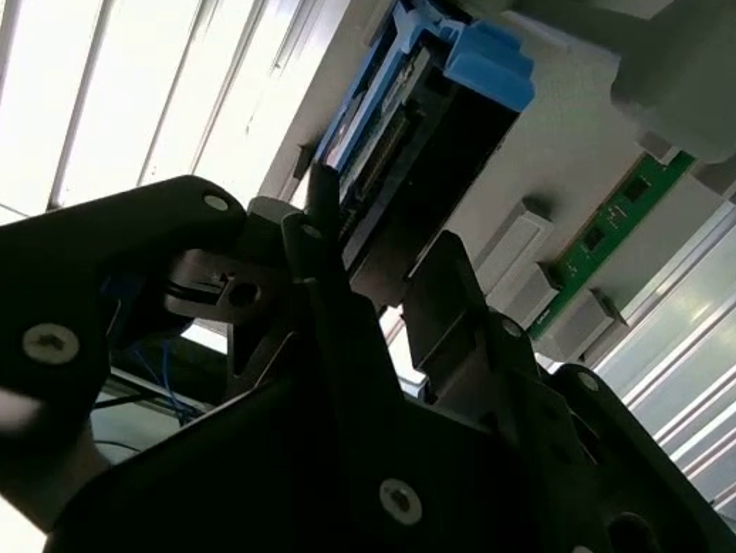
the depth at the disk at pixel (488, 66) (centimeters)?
About 10.4 cm.
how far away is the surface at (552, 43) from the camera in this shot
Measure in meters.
About 0.244 m.
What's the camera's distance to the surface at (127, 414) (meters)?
About 1.307 m.
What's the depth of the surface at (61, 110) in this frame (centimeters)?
About 26.5 cm.
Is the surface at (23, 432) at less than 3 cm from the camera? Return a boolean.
False
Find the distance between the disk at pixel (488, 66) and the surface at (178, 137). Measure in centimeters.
About 20.7 cm.
